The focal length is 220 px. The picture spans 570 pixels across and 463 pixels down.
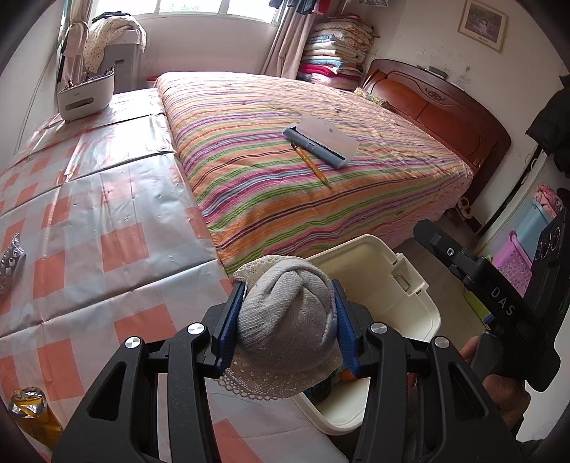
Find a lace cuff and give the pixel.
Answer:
(285, 321)

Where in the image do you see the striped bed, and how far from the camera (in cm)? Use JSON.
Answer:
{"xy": [285, 150], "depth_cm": 40.5}

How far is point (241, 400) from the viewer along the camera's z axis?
131 mm

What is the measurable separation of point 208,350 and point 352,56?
9.407 feet

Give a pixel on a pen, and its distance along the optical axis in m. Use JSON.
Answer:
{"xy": [310, 164], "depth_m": 0.386}

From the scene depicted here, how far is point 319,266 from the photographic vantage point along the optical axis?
251 mm

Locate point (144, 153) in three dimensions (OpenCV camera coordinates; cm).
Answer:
(-25.2, -14.4, 31.3)

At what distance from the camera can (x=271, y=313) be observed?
0.276ft

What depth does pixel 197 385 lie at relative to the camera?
1.83 inches

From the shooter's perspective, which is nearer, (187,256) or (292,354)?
(292,354)

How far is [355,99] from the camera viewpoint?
1.409 m

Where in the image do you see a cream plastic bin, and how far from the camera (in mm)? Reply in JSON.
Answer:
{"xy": [410, 281], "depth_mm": 270}

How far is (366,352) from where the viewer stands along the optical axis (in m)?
0.064

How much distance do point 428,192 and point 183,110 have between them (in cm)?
84.8

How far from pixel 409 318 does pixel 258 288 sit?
270 millimetres

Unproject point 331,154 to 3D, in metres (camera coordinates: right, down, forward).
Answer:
(0.089, -0.155, 0.403)

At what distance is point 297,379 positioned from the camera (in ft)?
0.278

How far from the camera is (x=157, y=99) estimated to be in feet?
1.752

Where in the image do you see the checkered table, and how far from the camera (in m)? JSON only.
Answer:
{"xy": [107, 221], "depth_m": 0.204}

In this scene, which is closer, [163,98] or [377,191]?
[377,191]

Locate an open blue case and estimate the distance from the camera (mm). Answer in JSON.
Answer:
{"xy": [321, 141], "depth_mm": 431}

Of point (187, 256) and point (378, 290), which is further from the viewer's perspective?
point (378, 290)

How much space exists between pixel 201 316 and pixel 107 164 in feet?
1.048
